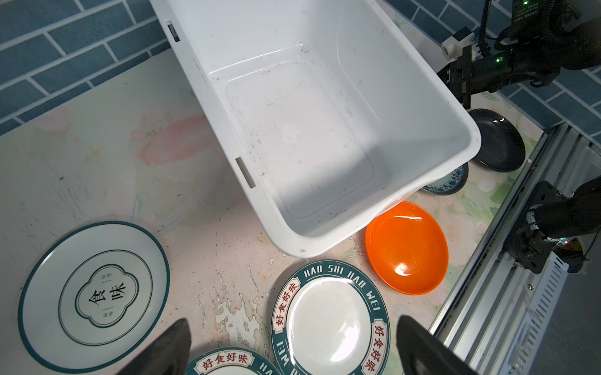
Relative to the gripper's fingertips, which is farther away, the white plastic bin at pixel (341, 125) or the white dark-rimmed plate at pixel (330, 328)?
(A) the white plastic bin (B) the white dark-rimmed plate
(A) the white plastic bin

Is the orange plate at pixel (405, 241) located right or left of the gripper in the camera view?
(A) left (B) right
(B) right

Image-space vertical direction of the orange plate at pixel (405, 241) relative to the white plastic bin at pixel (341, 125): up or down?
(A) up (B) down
(B) down

